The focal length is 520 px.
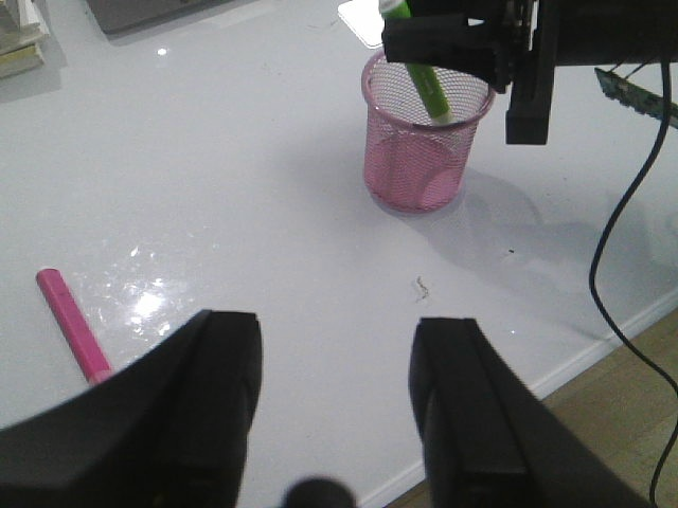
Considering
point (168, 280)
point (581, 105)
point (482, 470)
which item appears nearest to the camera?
point (482, 470)

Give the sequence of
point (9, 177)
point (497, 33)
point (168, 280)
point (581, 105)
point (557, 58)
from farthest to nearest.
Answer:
point (581, 105)
point (9, 177)
point (168, 280)
point (557, 58)
point (497, 33)

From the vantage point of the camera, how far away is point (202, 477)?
0.242 ft

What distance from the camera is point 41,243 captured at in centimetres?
39.7

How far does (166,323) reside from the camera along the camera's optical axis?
36.3cm

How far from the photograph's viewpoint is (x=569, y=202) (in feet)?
1.368

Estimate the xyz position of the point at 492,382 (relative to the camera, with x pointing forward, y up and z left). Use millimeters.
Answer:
(91, -26, -27)

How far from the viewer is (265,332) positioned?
1.177 feet

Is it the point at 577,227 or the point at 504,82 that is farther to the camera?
the point at 577,227

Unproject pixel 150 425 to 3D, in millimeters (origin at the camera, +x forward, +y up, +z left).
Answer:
(77, -29, 28)

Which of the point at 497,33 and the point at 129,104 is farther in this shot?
the point at 129,104

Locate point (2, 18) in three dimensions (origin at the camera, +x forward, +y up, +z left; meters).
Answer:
(0.454, 0.185, 0.293)

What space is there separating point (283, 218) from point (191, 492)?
338mm

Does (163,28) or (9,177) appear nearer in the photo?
(9,177)

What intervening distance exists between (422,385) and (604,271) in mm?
334

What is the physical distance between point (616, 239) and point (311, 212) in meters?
0.234

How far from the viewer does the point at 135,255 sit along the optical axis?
1.285 ft

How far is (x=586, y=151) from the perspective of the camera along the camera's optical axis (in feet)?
1.459

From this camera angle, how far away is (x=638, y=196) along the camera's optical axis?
42.0 centimetres

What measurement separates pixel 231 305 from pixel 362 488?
14.8cm

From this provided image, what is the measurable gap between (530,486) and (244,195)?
371mm

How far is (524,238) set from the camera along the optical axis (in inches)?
15.71

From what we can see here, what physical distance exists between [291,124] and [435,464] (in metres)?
0.402
